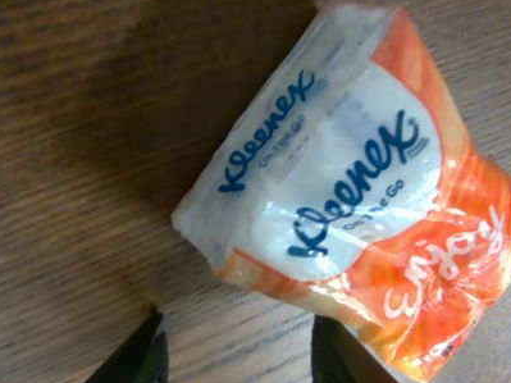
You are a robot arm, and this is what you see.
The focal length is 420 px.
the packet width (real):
46 mm
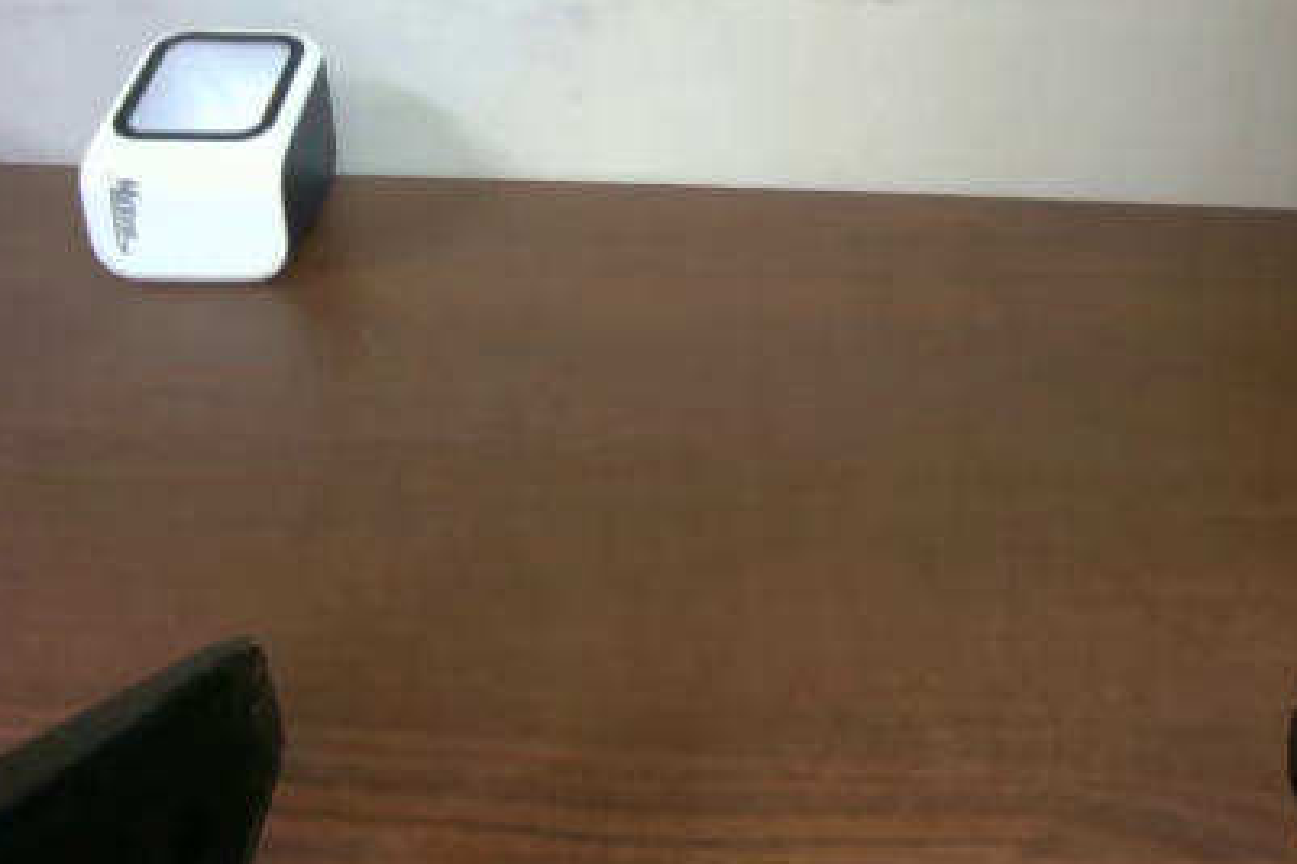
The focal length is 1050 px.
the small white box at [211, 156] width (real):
114 mm
